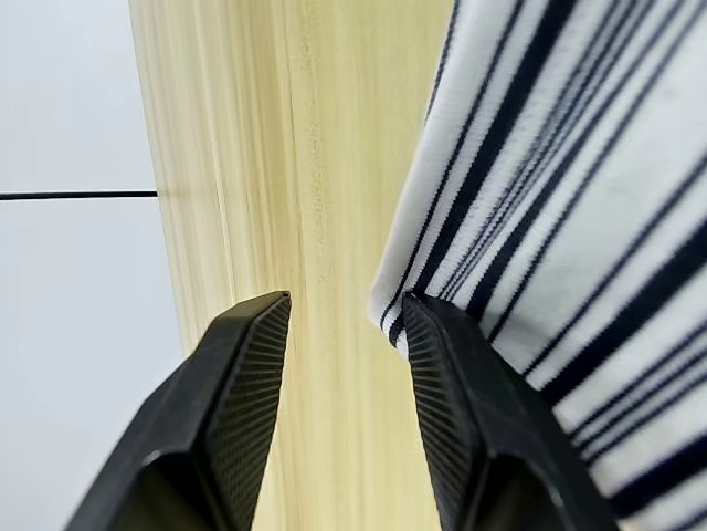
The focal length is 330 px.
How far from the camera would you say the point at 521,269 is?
7.4cm

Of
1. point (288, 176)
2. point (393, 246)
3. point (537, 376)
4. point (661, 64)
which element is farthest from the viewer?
point (288, 176)

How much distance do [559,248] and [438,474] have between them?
5.2 centimetres

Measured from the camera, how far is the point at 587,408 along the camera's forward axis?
0.07 metres

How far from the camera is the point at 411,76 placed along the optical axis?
8.3 centimetres

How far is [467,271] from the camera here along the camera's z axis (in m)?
0.09

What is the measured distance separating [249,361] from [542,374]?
63 mm

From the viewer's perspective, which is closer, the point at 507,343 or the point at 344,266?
the point at 507,343

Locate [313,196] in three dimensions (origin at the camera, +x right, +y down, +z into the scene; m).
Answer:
(-0.019, -0.037, 0.140)

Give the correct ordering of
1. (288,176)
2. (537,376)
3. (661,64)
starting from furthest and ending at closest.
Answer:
(288,176)
(537,376)
(661,64)

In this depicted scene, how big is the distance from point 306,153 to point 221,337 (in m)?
0.10

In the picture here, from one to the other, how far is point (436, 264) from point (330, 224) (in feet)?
0.18

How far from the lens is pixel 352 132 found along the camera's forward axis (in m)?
0.11

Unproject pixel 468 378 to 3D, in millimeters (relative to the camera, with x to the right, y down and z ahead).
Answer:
(20, 17, 59)

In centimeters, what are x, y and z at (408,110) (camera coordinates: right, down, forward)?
(1.3, -4.4, 8.6)

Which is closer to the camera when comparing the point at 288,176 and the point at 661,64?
the point at 661,64

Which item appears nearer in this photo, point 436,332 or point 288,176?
point 436,332

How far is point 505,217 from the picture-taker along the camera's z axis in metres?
0.07

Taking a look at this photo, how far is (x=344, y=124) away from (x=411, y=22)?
3.8 cm

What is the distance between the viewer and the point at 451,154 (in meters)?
0.08

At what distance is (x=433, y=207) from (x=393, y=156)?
19 mm

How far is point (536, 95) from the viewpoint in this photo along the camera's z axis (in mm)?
65

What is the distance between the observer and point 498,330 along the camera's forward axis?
8.1cm
